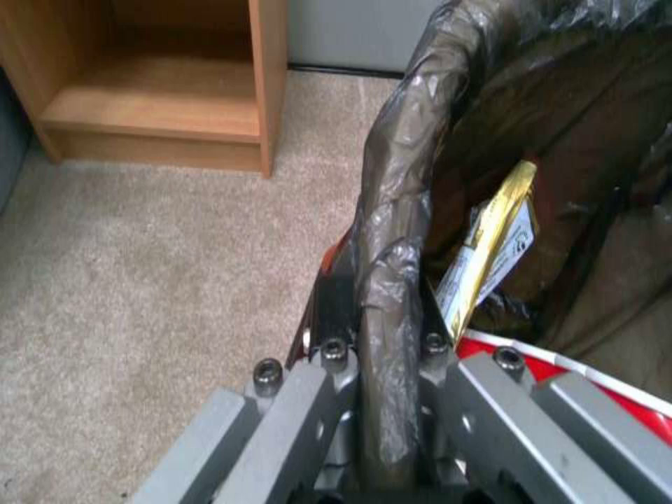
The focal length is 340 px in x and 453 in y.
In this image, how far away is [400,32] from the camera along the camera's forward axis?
2.749 feet

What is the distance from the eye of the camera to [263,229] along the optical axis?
1.969ft

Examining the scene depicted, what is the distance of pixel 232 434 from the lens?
0.081 metres

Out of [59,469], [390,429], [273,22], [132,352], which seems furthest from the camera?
[273,22]

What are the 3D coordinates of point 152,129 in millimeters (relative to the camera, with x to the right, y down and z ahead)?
(-334, -171, 622)

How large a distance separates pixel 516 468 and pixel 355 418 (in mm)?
44

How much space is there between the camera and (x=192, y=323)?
498 millimetres

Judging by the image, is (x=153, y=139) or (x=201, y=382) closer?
(x=201, y=382)

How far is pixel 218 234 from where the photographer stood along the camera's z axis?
0.589m

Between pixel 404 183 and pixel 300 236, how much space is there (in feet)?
1.617

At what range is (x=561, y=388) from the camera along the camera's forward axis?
8.4cm

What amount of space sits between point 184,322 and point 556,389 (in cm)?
49.7

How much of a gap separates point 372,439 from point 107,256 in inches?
23.01

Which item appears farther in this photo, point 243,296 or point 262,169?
point 262,169

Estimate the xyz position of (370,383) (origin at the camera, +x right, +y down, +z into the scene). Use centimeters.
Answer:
(0.9, 2.7, 9.8)

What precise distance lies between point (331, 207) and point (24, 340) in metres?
0.473

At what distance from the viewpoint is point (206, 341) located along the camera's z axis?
1.591 feet

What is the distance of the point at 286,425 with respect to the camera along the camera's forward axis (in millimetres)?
78

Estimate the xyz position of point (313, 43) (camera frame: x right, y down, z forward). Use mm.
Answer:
(-59, -395, 860)

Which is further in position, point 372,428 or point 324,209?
point 324,209

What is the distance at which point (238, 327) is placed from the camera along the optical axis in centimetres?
49.9

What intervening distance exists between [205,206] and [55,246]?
231 millimetres

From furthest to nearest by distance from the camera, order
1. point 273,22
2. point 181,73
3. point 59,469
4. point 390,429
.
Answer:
point 181,73, point 273,22, point 59,469, point 390,429
